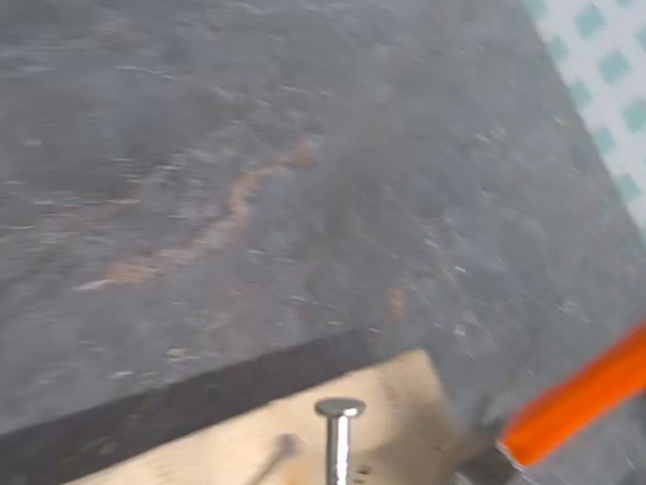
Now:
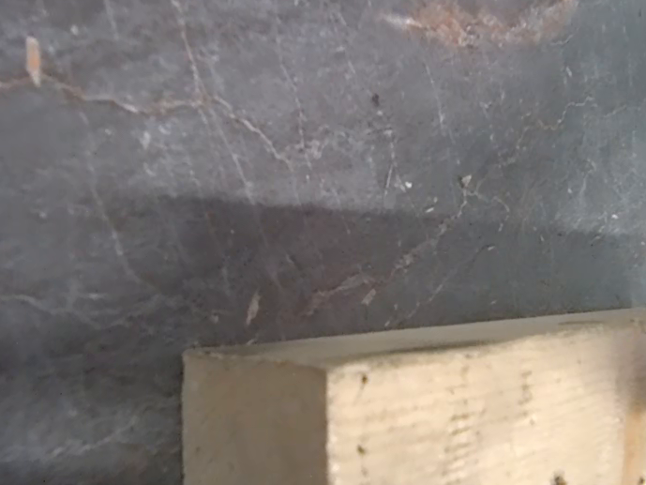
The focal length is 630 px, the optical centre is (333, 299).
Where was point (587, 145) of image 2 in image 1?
[288, 289]
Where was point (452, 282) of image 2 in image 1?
[180, 417]
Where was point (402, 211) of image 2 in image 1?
[124, 389]
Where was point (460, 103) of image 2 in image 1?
[156, 310]
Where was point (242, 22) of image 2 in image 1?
out of view
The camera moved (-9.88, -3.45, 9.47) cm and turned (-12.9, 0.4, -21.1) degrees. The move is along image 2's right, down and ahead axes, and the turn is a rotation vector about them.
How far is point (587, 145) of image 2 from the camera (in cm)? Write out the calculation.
Same point in image 1: (288, 289)
Lens distortion: small, but non-square pixels can throw off triangulation
Depth ≈ 22.3 cm
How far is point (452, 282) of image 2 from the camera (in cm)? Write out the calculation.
Same point in image 1: (180, 417)
Lens distortion: small, but non-square pixels can throw off triangulation
Depth ≈ 16.8 cm
